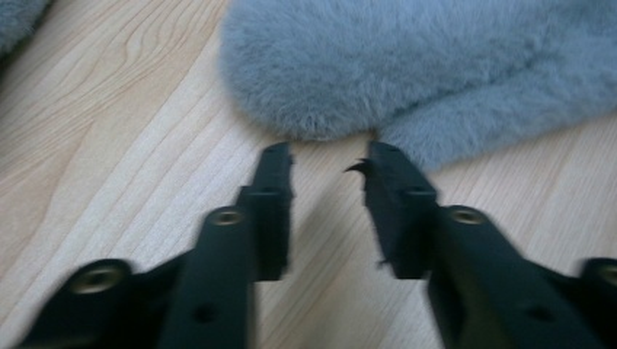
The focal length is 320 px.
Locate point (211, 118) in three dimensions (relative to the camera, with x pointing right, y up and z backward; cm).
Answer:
(-4.4, 2.5, -14.2)

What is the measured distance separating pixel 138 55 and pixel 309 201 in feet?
0.371

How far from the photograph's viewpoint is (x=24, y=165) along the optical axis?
132 millimetres

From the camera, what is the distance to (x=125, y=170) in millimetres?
132

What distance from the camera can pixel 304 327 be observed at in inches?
4.33

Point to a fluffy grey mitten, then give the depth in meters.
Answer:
[408, 66], 0.124 meters

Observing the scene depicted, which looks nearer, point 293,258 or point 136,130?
point 293,258

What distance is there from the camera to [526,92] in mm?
128

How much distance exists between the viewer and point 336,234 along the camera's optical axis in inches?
4.81

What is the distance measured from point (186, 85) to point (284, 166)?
8.8 centimetres

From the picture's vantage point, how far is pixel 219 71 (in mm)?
152

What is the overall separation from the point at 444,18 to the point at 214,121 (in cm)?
10.3

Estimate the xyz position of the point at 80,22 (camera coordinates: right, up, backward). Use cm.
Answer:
(-11.9, 8.0, -16.4)

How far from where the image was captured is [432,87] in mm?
128

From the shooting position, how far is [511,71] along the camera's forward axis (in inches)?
5.05

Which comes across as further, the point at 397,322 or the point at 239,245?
the point at 397,322

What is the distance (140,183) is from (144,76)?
5.6 cm

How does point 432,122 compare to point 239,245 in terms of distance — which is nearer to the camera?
point 239,245
